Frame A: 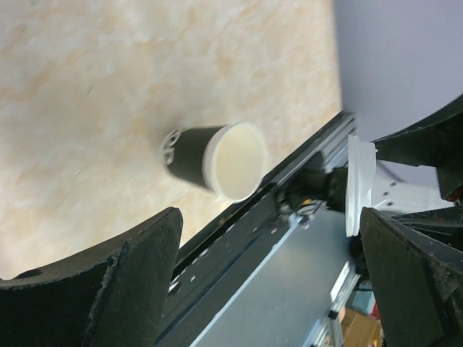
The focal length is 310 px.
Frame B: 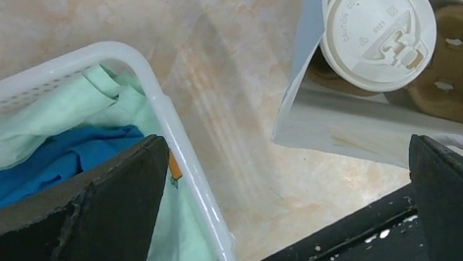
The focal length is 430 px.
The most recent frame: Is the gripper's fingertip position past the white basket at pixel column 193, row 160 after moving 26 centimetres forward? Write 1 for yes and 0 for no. 1
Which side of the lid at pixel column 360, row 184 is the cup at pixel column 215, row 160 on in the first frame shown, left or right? Left.
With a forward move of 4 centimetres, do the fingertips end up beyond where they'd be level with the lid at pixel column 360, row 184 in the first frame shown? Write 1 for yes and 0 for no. 0
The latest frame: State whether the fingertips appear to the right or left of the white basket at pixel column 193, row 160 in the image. Right.
